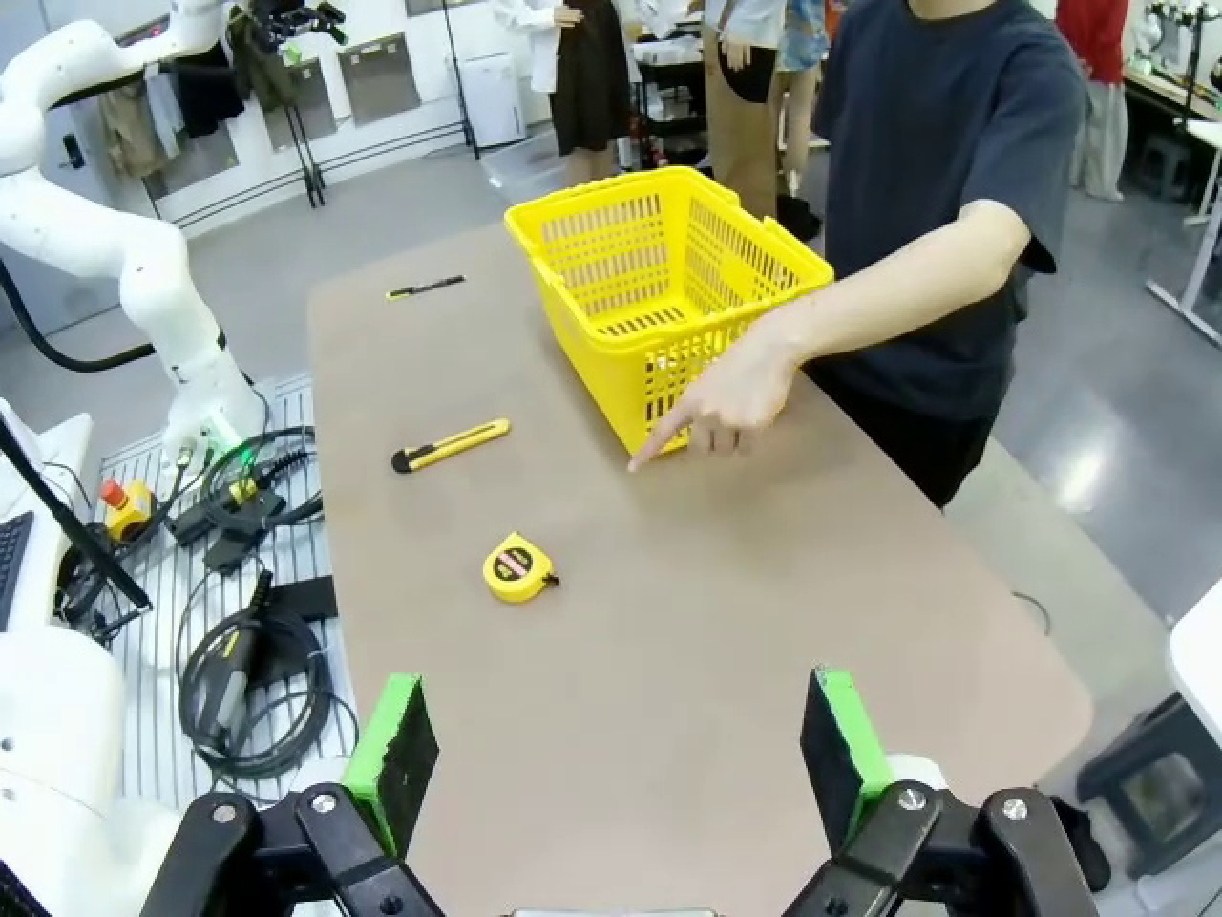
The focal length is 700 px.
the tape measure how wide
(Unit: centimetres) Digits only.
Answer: 6.3
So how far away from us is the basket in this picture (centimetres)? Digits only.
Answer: 61.4
